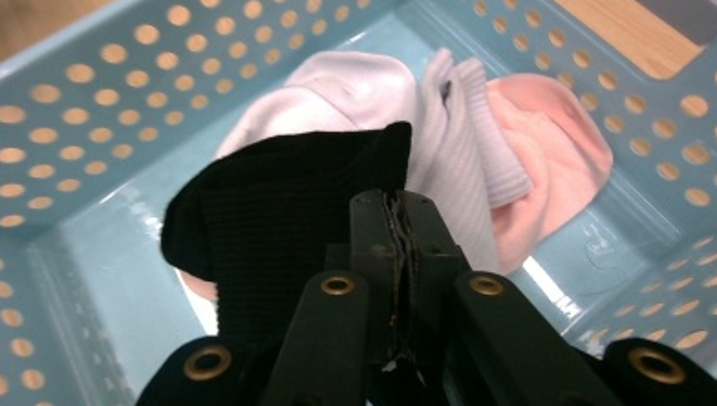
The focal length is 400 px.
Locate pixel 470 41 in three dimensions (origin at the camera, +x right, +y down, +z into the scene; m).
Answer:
(0.064, -0.092, 0.225)

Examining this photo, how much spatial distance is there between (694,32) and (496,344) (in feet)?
0.483

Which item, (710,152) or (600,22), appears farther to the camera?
(600,22)

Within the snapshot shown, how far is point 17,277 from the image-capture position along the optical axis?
0.188 metres

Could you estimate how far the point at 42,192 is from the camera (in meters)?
0.186

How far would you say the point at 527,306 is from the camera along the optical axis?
65mm

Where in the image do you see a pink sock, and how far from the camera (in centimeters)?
(555, 152), 18.5 centimeters

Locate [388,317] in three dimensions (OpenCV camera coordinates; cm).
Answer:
(0.6, 2.3, 8.2)

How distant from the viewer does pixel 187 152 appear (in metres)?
0.215

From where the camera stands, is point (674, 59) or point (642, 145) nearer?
point (642, 145)

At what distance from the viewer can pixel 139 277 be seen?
196 millimetres

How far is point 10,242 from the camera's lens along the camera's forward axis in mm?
193

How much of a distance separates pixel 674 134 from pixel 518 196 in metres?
0.065

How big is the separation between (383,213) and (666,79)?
0.442ft

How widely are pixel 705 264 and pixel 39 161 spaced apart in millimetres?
271

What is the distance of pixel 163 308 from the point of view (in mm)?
190

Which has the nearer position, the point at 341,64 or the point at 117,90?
the point at 117,90

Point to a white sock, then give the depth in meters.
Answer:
[443,116], 0.155 meters

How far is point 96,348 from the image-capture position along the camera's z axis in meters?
0.186
